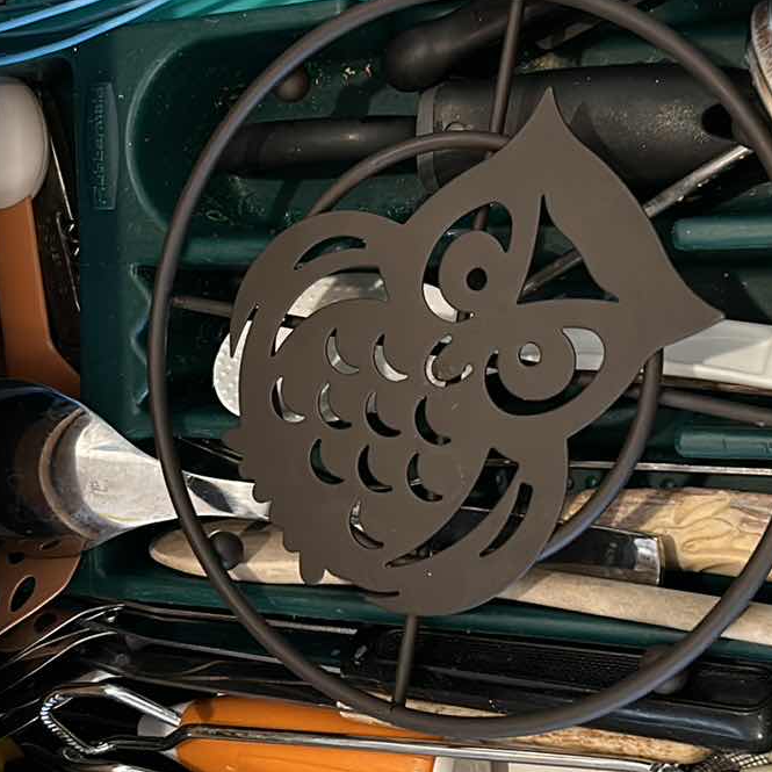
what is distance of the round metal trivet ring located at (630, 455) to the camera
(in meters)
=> I'd estimate 0.458 meters.
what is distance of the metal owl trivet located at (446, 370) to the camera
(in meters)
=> I'd estimate 0.478 meters.
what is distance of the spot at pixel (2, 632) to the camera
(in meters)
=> I'd estimate 0.583 meters.
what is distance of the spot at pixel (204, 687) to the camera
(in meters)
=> I'd estimate 0.578 meters.
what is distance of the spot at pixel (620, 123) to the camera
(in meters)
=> I'd estimate 0.516 meters.
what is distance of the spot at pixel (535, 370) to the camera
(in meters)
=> I'd estimate 0.466 meters.
